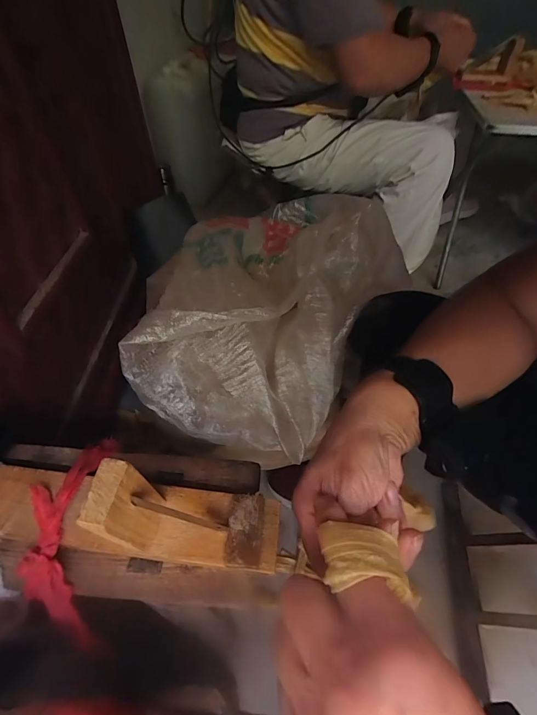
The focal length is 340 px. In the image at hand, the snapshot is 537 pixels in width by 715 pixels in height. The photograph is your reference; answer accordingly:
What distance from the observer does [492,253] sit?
1285 millimetres

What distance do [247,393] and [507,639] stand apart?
0.58 m

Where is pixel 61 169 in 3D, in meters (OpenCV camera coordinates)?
(-0.380, -0.345, 0.634)

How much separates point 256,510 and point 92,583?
0.501 feet

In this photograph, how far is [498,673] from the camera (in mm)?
522

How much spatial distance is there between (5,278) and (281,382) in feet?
1.39

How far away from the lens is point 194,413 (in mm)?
433

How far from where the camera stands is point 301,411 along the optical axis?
1.463ft

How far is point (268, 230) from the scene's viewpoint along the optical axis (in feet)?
1.91

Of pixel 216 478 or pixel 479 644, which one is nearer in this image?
pixel 216 478

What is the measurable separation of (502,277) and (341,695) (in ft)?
1.04

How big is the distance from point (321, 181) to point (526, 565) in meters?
0.92

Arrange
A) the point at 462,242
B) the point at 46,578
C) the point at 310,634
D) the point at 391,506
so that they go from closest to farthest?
the point at 310,634
the point at 391,506
the point at 46,578
the point at 462,242

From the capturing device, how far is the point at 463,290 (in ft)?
1.08

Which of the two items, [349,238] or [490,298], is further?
[349,238]

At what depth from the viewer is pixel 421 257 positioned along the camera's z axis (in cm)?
117.2

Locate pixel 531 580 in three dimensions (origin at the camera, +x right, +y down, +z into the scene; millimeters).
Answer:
(454, 384, 594)

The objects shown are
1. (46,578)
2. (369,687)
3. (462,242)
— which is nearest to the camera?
(369,687)

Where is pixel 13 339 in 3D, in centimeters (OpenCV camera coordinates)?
(-36.8, -2.6, 49.7)

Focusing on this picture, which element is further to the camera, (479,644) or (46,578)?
(479,644)

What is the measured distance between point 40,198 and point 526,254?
697mm

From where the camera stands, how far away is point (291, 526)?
2.154 feet

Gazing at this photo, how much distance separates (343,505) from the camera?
0.21m
